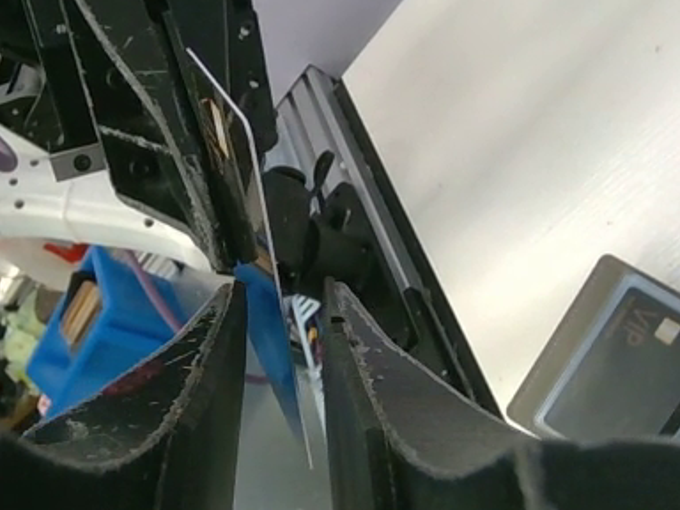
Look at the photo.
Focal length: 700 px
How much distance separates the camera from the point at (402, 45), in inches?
26.5
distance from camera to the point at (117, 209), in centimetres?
50.2
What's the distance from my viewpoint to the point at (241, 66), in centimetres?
22.6
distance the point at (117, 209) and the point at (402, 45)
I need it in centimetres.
33.1
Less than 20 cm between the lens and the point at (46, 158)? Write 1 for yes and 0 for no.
0
